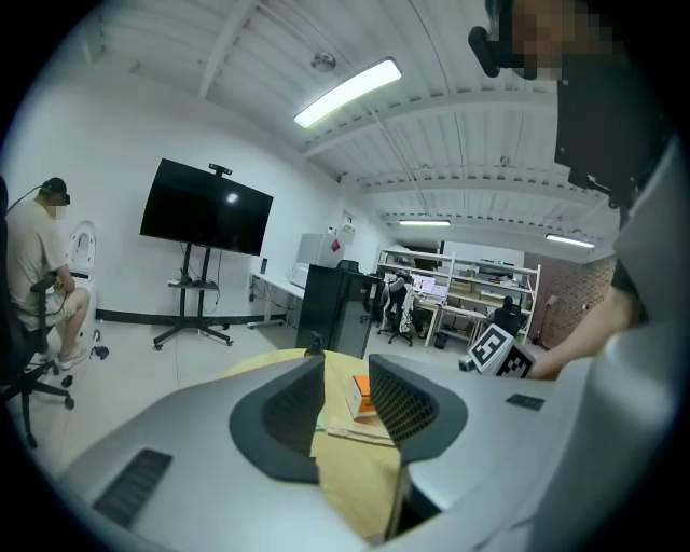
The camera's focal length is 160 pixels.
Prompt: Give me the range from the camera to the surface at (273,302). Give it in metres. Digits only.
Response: 3.16

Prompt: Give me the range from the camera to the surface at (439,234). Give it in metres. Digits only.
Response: 5.86

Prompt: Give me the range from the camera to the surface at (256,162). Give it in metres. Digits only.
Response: 2.51

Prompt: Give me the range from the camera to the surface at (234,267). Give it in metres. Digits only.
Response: 2.51

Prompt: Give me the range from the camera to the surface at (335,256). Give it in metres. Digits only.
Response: 3.46

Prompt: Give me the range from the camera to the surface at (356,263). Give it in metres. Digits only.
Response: 3.19

